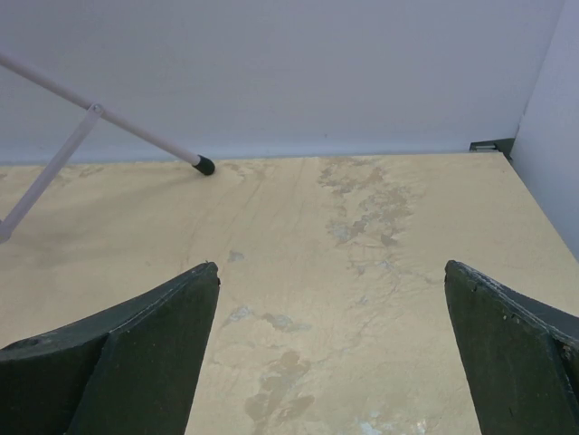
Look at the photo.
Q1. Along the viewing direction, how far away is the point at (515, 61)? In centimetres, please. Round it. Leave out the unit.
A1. 46

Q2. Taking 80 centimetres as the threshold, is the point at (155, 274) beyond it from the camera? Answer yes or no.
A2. no

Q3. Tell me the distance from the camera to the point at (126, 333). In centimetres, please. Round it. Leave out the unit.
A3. 9

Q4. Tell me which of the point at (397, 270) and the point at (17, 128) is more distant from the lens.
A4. point at (17, 128)

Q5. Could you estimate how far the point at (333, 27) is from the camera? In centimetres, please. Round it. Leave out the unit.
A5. 45

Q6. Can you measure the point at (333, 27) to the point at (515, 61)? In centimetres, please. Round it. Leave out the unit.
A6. 23

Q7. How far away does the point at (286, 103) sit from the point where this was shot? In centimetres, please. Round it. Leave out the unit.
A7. 51

